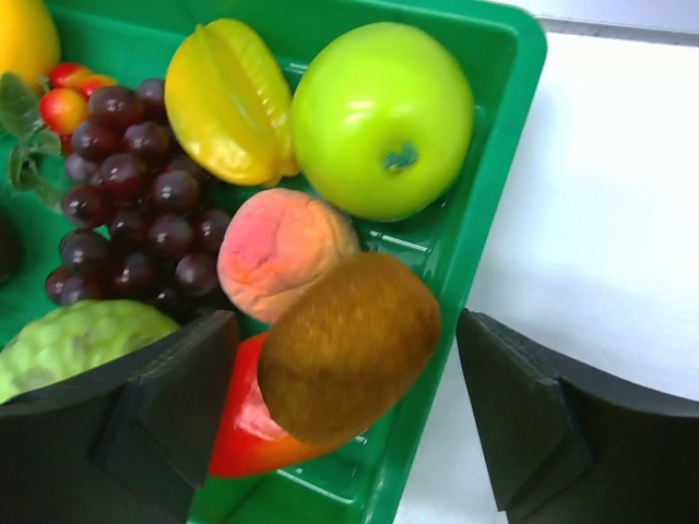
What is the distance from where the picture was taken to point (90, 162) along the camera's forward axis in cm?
19.8

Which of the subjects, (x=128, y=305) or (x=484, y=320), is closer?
(x=484, y=320)

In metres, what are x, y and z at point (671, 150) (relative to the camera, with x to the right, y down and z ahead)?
(0.158, -0.054, 0.208)

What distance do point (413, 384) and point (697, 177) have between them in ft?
0.569

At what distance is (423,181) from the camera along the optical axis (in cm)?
16.6

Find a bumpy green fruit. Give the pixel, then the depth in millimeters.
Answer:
(76, 340), 148 millimeters

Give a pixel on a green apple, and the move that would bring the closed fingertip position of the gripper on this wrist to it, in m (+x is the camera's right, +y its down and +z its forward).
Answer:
(381, 115), offset (0.015, -0.071, 0.005)

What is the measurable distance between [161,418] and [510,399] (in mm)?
80

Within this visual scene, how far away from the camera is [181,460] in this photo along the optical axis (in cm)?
10.3

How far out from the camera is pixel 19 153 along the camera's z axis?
0.252 meters

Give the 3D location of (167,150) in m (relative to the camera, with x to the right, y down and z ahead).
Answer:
(-0.086, -0.053, 0.204)

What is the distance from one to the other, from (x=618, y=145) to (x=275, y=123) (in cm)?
17.0

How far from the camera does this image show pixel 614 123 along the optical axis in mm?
214

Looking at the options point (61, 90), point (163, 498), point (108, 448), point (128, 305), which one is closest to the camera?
point (108, 448)

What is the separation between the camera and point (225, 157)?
0.203 meters

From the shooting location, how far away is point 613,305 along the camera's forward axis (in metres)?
0.205

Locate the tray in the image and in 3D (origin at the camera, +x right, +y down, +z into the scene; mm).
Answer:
(502,66), at (64, -80, 176)

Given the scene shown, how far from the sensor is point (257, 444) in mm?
173

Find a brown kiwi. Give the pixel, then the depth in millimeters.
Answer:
[350, 343], 116 millimeters

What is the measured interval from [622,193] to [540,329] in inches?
3.08

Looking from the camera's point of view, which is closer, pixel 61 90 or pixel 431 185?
pixel 431 185

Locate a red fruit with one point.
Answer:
(236, 437)

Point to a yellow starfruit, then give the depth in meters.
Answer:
(224, 98), 0.202 meters
